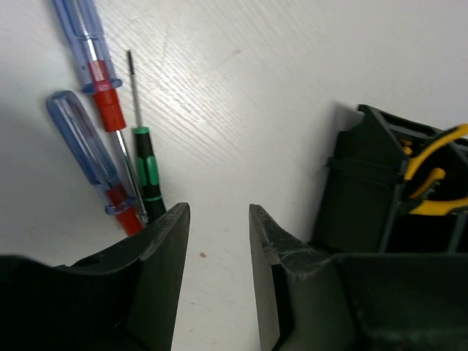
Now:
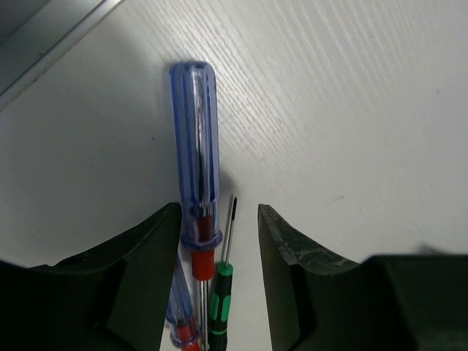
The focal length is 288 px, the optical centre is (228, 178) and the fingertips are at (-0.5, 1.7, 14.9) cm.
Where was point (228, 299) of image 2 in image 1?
[153, 160]
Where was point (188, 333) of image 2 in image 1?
[118, 195]
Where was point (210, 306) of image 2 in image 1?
[136, 170]
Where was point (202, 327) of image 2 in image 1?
[132, 190]
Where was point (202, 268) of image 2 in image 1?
[109, 116]
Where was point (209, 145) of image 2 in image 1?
out of view
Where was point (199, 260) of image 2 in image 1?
[103, 108]
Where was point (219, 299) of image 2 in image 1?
[143, 160]
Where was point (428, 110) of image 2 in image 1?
out of view
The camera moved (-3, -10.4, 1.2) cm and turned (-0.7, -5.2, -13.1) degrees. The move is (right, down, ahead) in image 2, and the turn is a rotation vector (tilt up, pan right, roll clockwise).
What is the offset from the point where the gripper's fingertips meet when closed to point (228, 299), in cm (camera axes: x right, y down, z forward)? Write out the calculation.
In image 1: (153, 160)
Lens distortion: small
With the camera's turn undone = (153, 160) rotated by (0.7, 5.2, 13.1) degrees = (186, 144)
Disparity in y = 144 - 299 = -155 px
Pixels from centre = 144 - 178 = -34 px
Depth = (focal length · move down - pixels from centre · move ahead) / disparity = (288 · (-10.4) - (-34) · 1.2) / (-155) = (-2995.2 - (-40.8)) / (-155) = -2954.4 / (-155) = 19.1 cm
Right of the camera = (x - centre x) · depth / focal length = (228 - 228) · 19.1 / 288 = 0.0 cm
Down from the camera = (y - centre y) · depth / focal length = (299 - 178) · 19.1 / 288 = 8.0 cm
Offset = (right, down, depth) - fingertips = (0.0, 8.0, 19.1) - (-0.5, 1.7, 14.9) = (0.5, 6.3, 4.2) cm
Between the fingers? no
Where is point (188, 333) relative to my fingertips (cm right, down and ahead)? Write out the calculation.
In image 1: (118, 195)
Lens distortion: small
With the camera's turn undone = (118, 195) rotated by (0.7, 5.2, 13.1) degrees = (146, 169)
Disparity in y = 169 - 333 = -164 px
Pixels from centre = 169 - 178 = -9 px
Depth = (focal length · move down - pixels from centre · move ahead) / disparity = (288 · (-10.4) - (-9) · 1.2) / (-164) = (-2995.2 - (-10.8)) / (-164) = -2984.4 / (-164) = 18.2 cm
Right of the camera = (x - centre x) · depth / focal length = (188 - 228) · 18.2 / 288 = -2.5 cm
Down from the camera = (y - centre y) · depth / focal length = (333 - 178) · 18.2 / 288 = 9.8 cm
Offset = (right, down, depth) - fingertips = (-2.5, 9.8, 18.2) - (-0.5, 1.7, 14.9) = (-2.0, 8.1, 3.3) cm
Between the fingers? no
